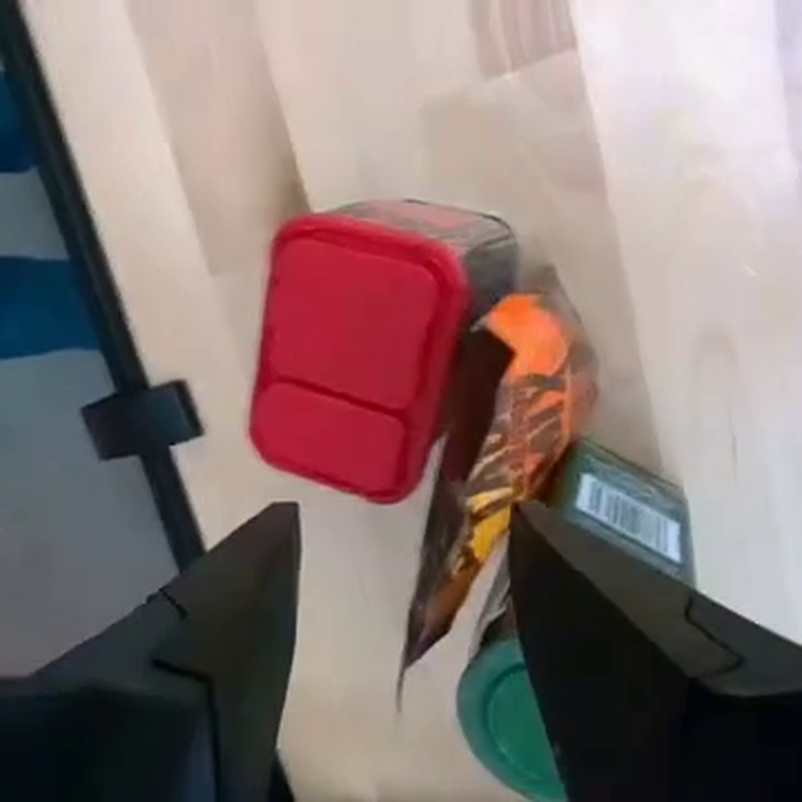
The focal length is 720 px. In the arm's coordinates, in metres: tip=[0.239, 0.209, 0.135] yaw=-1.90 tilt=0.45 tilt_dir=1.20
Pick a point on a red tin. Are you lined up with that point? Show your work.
Red tin: pixel (362, 353)
Going straight down, the gripper lands at: (504, 403)
Gap right in the picture ≈ -0.032 m
Gap up in the picture ≈ 0.009 m
Picture right, in the arm's axes = (cos(yaw), sin(yaw)) = (cos(-1.90), sin(-1.90)) = (-0.323, -0.946)
Picture up, in the arm's axes = (-sin(yaw), cos(yaw)) = (0.946, -0.323)
Move = gap right × picture right + gap up × picture up = -0.032 × (-0.323, -0.946) + 0.009 × (0.946, -0.323) = (0.019, 0.027) m
New position = tip + move = (0.239, 0.209) + (0.019, 0.027) = (0.258, 0.236) m
Length of the move = √(0.019² + 0.027²) = 0.033 m
Lined up (within 0.02 m)? 0.033 ≥ 0.02, so no
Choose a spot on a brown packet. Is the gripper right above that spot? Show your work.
Brown packet: pixel (513, 455)
Going straight down, the gripper lands at: (504, 403)
Gap right in the picture ≈ 0.002 m
Gap up in the picture ≈ -0.015 m
Picture right, in the arm's axes = (cos(yaw), sin(yaw)) = (cos(-1.90), sin(-1.90)) = (-0.323, -0.946)
Picture up, in the arm's axes = (-sin(yaw), cos(yaw)) = (0.946, -0.323)
Move = gap right × picture right + gap up × picture up = 0.002 × (-0.323, -0.946) + (-0.015) × (0.946, -0.323) = (-0.015, 0.003) m
New position = tip + move = (0.239, 0.209) + (-0.015, 0.003) = (0.224, 0.212) m
Length of the move = √((-0.015)² + 0.003²) = 0.015 m
Lined up (within 0.02 m)? 0.015 < 0.02, so yes
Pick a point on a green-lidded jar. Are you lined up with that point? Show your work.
Green-lidded jar: pixel (509, 718)
Going straight down, the gripper lands at: (504, 403)
Gap right in the picture ≈ 0.013 m
Gap up in the picture ≈ -0.060 m
Picture right, in the arm's axes = (cos(yaw), sin(yaw)) = (cos(-1.90), sin(-1.90)) = (-0.323, -0.946)
Picture up, in the arm's axes = (-sin(yaw), cos(yaw)) = (0.946, -0.323)
Move = gap right × picture right + gap up × picture up = 0.013 × (-0.323, -0.946) + (-0.060) × (0.946, -0.323) = (-0.061, 0.007) m
New position = tip + move = (0.239, 0.209) + (-0.061, 0.007) = (0.178, 0.216) m
Length of the move = √((-0.061)² + 0.007²) = 0.061 m
Lined up (within 0.02 m)? 0.061 ≥ 0.02, so no
